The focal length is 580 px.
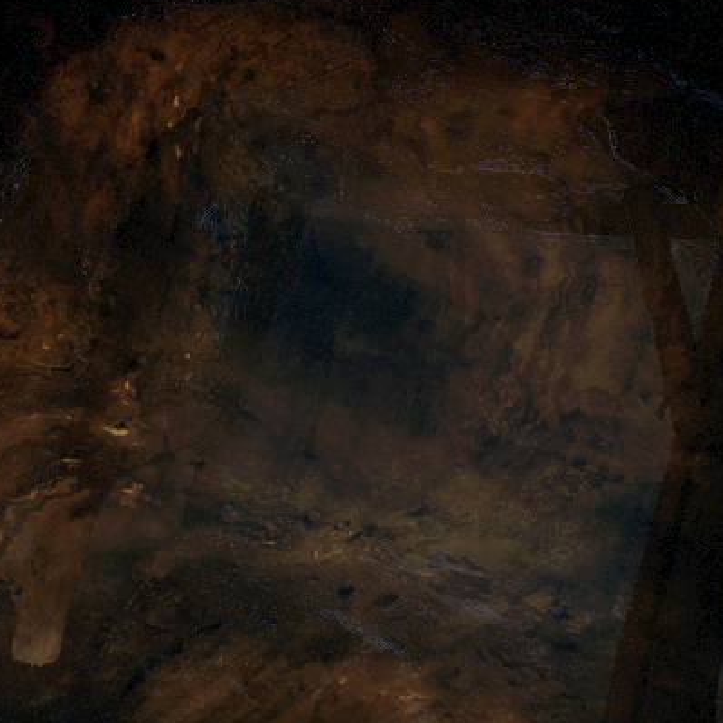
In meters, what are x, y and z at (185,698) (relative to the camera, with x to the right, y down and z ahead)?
(-1.26, 2.37, 4.23)

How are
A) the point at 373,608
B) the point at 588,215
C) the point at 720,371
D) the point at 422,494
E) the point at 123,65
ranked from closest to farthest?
the point at 123,65 < the point at 720,371 < the point at 588,215 < the point at 373,608 < the point at 422,494

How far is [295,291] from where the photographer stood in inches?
360

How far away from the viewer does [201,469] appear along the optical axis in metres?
7.12

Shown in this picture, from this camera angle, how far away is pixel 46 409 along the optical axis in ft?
16.1

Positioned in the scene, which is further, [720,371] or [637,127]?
[720,371]

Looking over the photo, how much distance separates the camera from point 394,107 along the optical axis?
452 centimetres

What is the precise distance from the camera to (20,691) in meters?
3.76

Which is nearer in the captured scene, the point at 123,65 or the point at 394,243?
the point at 123,65

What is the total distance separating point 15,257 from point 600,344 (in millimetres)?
7217

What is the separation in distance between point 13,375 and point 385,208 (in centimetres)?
493

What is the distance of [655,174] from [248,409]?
689 centimetres

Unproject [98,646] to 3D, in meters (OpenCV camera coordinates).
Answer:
(-2.02, 2.16, 4.51)

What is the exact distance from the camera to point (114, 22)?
2872 mm

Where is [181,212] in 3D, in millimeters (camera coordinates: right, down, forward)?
(-1749, -1454, 5438)

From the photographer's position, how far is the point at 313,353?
30.1 ft

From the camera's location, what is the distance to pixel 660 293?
13.5ft

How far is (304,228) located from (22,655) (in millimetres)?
5489

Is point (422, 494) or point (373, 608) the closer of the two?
point (373, 608)

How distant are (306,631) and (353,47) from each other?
4.68 metres

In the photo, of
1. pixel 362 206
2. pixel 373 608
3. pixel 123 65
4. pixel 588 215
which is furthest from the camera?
pixel 362 206

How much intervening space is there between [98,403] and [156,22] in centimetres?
255

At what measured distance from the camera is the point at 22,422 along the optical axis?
4.65m
